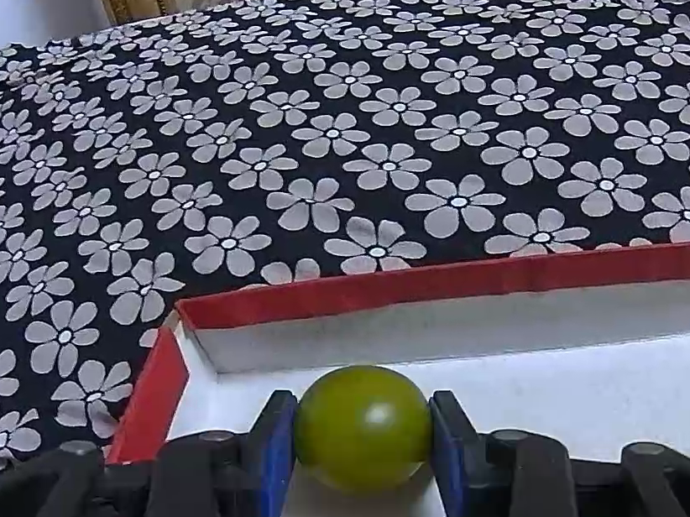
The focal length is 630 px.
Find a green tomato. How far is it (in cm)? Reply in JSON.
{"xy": [361, 422], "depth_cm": 13.4}
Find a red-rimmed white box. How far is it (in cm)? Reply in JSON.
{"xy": [599, 350], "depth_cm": 18.0}
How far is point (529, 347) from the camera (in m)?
0.183
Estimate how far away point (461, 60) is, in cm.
34.0
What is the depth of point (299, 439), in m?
0.139
